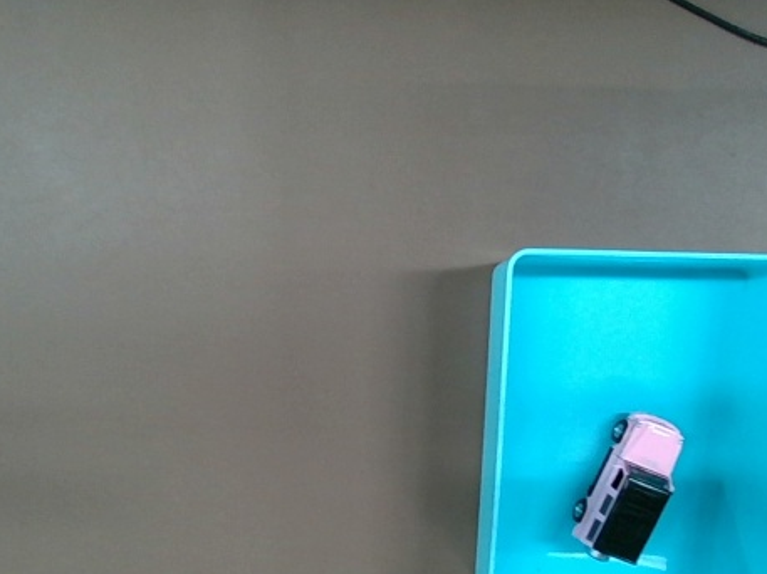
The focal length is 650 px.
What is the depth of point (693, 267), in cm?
52.4
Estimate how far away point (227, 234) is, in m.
0.532
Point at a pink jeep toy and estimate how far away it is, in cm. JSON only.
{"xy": [616, 517], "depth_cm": 50.7}
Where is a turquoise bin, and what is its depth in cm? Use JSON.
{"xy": [709, 341], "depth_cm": 54.1}
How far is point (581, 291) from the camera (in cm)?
53.5
